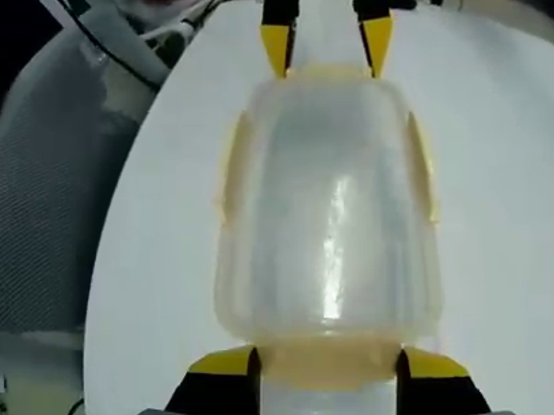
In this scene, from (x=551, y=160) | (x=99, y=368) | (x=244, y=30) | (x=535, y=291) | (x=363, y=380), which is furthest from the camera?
(x=244, y=30)

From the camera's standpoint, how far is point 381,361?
0.335 feet

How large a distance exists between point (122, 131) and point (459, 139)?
0.41m

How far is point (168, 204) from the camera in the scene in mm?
265

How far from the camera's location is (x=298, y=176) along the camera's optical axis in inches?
8.25

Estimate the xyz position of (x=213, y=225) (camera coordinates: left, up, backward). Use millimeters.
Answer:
(56, -15, -247)

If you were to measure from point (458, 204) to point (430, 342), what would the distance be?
12.6 cm

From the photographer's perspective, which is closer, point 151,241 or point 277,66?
point 277,66

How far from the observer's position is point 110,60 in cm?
29.5

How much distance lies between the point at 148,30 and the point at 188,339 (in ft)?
3.04

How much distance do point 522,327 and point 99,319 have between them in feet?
1.25

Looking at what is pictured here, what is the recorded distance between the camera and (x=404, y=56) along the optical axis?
331 millimetres

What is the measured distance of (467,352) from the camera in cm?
16.2

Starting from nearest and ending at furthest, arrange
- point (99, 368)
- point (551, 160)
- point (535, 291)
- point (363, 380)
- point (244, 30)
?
point (363, 380) < point (535, 291) < point (99, 368) < point (551, 160) < point (244, 30)

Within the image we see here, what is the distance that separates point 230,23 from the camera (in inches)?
17.18

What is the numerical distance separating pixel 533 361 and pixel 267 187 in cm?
27.1

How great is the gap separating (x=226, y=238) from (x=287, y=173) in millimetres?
68

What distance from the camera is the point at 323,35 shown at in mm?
374

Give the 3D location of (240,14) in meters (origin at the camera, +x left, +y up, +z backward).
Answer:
(0.085, 0.368, -0.455)

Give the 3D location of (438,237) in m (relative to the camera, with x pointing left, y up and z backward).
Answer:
(-0.133, -0.024, -0.209)

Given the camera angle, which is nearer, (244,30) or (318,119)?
(318,119)

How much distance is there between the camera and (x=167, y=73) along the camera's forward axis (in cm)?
38.1

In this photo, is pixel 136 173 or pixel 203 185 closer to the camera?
pixel 203 185
